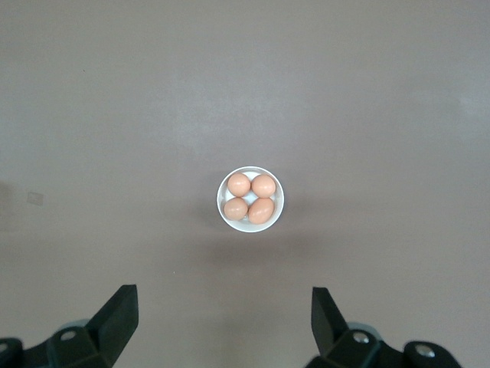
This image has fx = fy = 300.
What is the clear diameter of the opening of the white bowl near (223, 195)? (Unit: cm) 11.1
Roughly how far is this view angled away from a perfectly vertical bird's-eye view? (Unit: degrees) 7
